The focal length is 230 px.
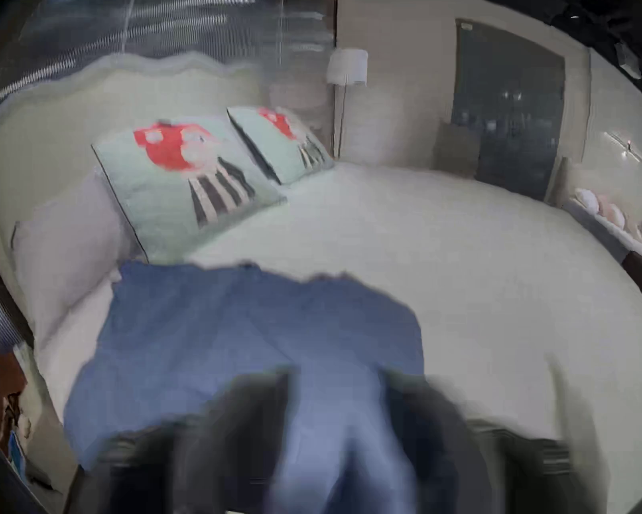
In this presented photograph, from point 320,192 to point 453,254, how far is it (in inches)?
17.89

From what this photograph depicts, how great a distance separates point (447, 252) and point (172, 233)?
541 millimetres

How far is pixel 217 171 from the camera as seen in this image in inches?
18.57

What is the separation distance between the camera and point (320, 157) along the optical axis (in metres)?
0.927

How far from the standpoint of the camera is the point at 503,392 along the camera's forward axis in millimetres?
166

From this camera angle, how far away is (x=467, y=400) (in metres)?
0.170

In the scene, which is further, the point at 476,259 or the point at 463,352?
the point at 476,259

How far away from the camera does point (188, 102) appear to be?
72.2cm

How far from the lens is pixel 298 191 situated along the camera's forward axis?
2.383 feet

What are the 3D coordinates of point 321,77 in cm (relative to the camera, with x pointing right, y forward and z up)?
(-3.1, 187.7, 185.6)

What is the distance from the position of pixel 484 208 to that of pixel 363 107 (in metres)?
2.207

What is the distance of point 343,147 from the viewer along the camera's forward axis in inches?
99.58

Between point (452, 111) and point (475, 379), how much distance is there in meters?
2.766

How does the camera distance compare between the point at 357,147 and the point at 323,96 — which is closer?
the point at 323,96

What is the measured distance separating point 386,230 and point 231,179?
0.374 metres

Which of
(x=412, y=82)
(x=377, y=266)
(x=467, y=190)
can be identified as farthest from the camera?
(x=412, y=82)

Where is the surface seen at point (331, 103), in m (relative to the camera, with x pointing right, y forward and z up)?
(0.091, 2.229, 1.766)

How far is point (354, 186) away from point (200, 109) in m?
0.774

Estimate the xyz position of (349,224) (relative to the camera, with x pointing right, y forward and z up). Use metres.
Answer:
(0.063, 0.507, 0.073)

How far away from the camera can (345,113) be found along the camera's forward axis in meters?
2.317

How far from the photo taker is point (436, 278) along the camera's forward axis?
0.339m

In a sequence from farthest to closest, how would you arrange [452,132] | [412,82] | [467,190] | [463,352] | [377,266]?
[412,82]
[452,132]
[467,190]
[377,266]
[463,352]
